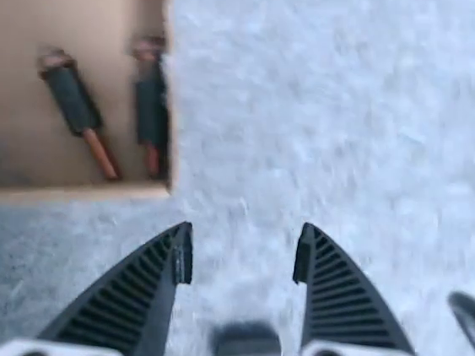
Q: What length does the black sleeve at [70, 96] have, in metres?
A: close to 0.035 metres
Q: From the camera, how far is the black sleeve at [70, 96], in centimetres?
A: Somewhere near 20.1 centimetres.
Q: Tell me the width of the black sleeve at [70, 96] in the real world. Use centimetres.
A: About 1.7 centimetres.
